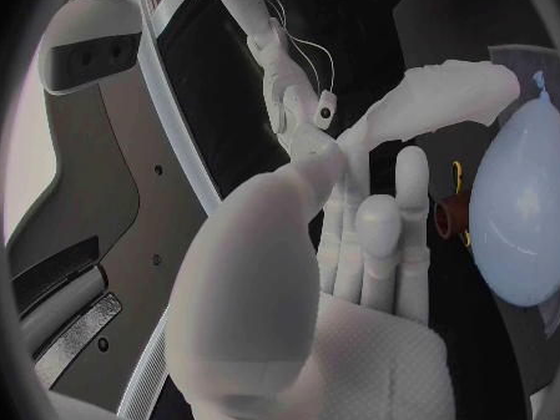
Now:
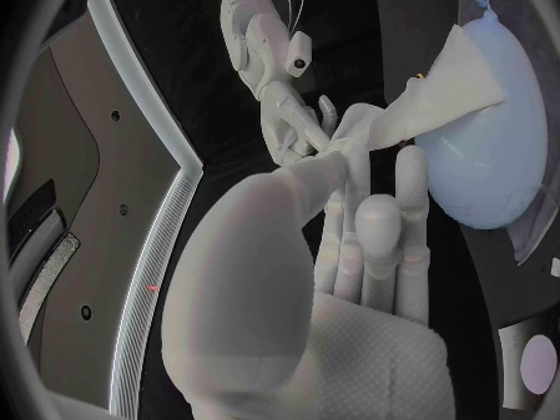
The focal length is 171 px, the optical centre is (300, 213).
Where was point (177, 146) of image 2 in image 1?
[215, 208]
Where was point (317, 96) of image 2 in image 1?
hidden
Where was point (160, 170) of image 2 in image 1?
[196, 228]
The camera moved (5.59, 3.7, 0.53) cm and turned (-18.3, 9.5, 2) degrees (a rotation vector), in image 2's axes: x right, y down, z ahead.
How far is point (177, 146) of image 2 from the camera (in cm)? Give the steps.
Match in image 1: (215, 208)
Lens distortion: too large to triangulate
Depth: about 124.5 cm
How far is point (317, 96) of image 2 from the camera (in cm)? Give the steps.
Match in image 1: hidden, so can't triangulate
Depth: about 103.2 cm
